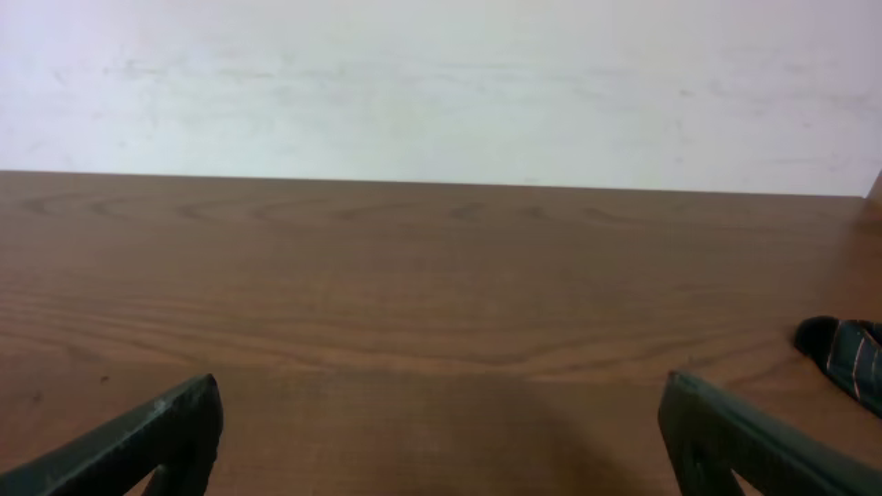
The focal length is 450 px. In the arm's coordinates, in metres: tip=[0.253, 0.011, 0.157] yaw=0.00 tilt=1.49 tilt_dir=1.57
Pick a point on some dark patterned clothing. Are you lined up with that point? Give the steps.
Dark patterned clothing: pixel (848, 343)
Going straight down, the gripper lands: below the picture
Gap right in the picture ≈ 0.287 m
Gap up in the picture ≈ 0.175 m
Picture right, in the arm's axes = (cos(yaw), sin(yaw)) = (cos(0.00), sin(0.00)) = (1.000, 0.000)
Picture up, in the arm's axes = (-sin(yaw), cos(yaw)) = (0.000, 1.000)
Move = gap right × picture right + gap up × picture up = 0.287 × (1.000, 0.000) + 0.175 × (0.000, 1.000) = (0.287, 0.175) m
Goal = tip + move = (0.253, 0.011) + (0.287, 0.175) = (0.540, 0.186) m
Length of the move = √(0.287² + 0.175²) = 0.336 m
Lined up (within 0.02 m)? 0.336 ≥ 0.02, so no
